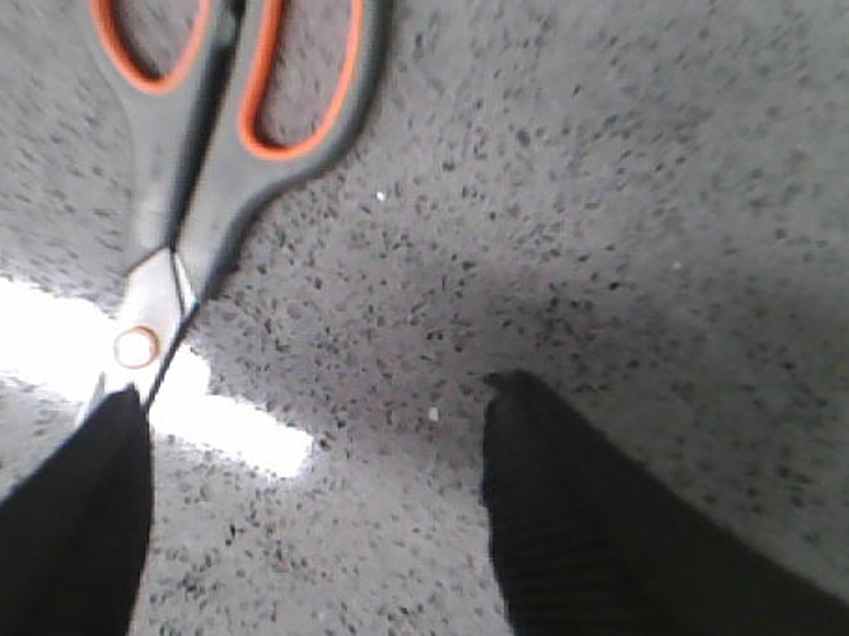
Left or right of the claw is the scissors? Answer: left
How far forward of the tool tip is the scissors, along the tool axis? Roughly is fine. Answer: approximately 12 cm
